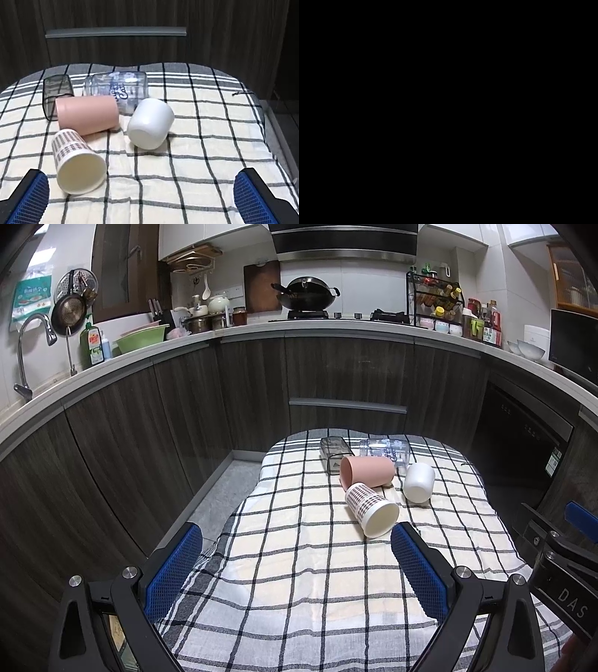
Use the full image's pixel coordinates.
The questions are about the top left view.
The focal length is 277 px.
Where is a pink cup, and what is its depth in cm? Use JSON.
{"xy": [88, 114], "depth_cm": 46.0}
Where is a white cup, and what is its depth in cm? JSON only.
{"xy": [151, 123], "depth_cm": 42.8}
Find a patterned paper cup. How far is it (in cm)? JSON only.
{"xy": [77, 163], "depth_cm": 36.0}
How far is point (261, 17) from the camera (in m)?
0.987
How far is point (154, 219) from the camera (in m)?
0.343
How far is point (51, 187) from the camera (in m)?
0.390
